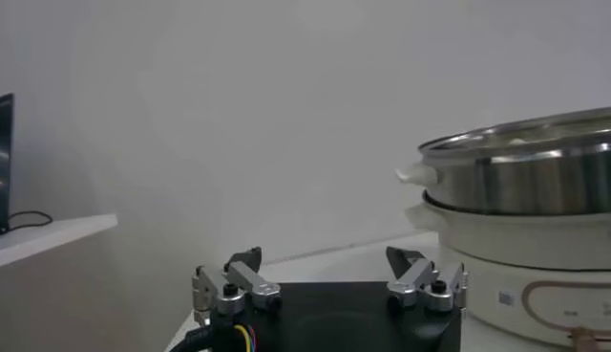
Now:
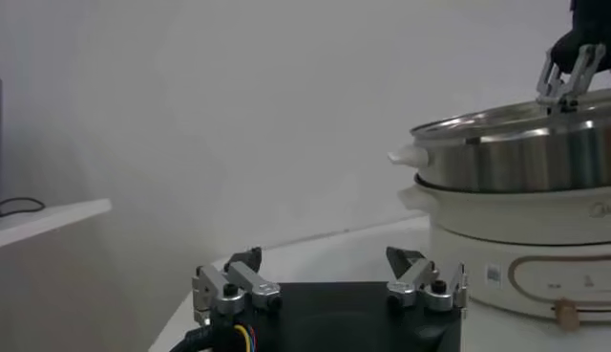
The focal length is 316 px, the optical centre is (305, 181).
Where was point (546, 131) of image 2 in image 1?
[560, 153]
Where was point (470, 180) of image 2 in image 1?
[480, 200]
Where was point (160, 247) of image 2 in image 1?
[166, 260]
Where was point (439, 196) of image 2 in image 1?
[448, 216]
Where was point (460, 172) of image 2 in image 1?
[470, 192]
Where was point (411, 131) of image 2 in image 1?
[419, 148]
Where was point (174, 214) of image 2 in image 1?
[180, 227]
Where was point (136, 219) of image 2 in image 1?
[143, 232]
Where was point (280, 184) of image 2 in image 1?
[286, 197]
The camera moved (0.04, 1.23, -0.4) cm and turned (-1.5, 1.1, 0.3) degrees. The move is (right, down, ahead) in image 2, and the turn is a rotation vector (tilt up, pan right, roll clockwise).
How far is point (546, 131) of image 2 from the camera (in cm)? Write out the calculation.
Match in image 1: (560, 153)
Lens distortion: small
Corrected for the turn = (560, 153) rotated by (1.5, -1.1, -0.3) degrees = (551, 144)
Shift in y = 144 − 131 = 13 px
Pixels from centre = 144 − 181 = -37 px
Depth = (focal length × move down − pixels from centre × move ahead) / shift = (316 × 1.23 − (-37) × (-0.4)) / 13 = (388.68 − 14.8) / 13 = 373.88 / 13 = 28.8 cm
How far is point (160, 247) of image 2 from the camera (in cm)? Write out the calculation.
Match in image 1: (166, 260)
Lens distortion: small
Corrected for the turn = (166, 260) rotated by (1.5, -1.1, -0.3) degrees = (160, 253)
Shift in y = 253 − 247 = 6 px, too small to triangulate
Estimated depth ≈ 76.1 cm
